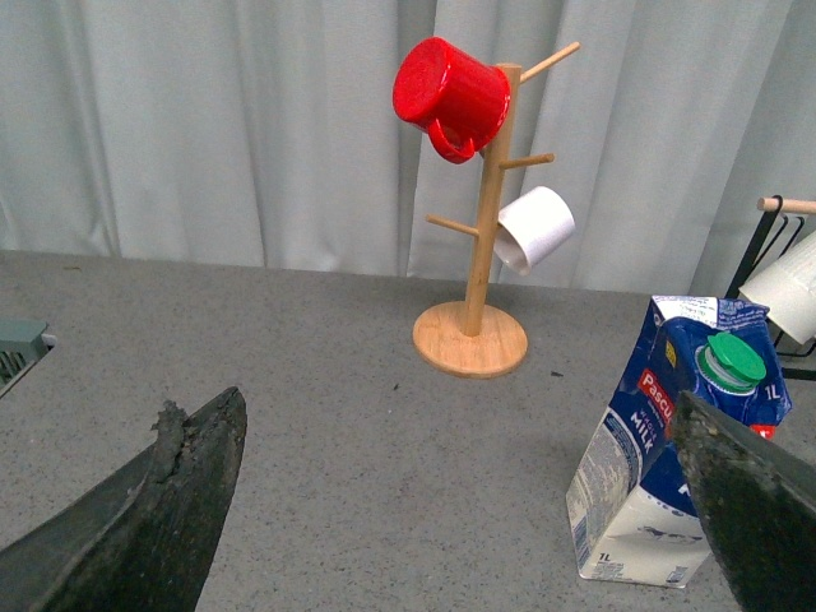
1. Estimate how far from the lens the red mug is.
roughly 0.38 m
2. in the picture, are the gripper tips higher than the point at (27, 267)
nope
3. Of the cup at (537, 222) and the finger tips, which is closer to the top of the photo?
the cup at (537, 222)
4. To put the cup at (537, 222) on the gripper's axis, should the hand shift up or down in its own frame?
down
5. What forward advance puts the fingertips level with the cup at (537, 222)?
roughly 0.40 m
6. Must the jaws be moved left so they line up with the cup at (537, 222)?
nope
